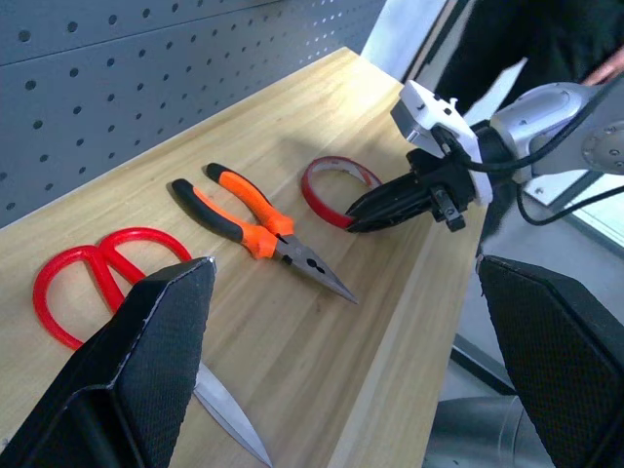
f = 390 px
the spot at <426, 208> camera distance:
32 centimetres
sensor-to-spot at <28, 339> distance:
20 centimetres
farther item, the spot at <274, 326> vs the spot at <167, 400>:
the spot at <274, 326>
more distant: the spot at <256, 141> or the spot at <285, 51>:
the spot at <285, 51>
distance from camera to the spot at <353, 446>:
22 centimetres
